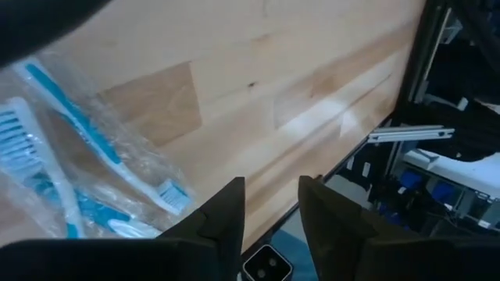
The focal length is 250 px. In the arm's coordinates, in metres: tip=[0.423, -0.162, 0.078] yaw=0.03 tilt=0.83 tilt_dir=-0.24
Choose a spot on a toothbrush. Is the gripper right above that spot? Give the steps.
Toothbrush: at (28, 160)
Spot straight below the gripper: (171, 126)
Offset right in the picture ≈ -0.070 m
Offset up in the picture ≈ 0.014 m, ignoring height (the point only appears below the landing spot because of the viewpoint)
Picture right, in the arm's axes = (cos(yaw), sin(yaw)) = (cos(0.03), sin(0.03)) = (1.000, 0.030)
Picture up, in the arm's axes = (-sin(yaw), cos(yaw)) = (-0.030, 1.000)
Move = offset right · picture right + offset up · picture up = -0.070 · (1.000, 0.030) + 0.014 · (-0.030, 1.000) = (-0.070, 0.012) m
New position = tip + move = (0.423, -0.162) + (-0.070, 0.012) = (0.353, -0.150) m
Distance to move = √((-0.070)² + 0.012²) = 0.071 m
Lined up (within 0.02 m)? 0.071 ≥ 0.02, so no
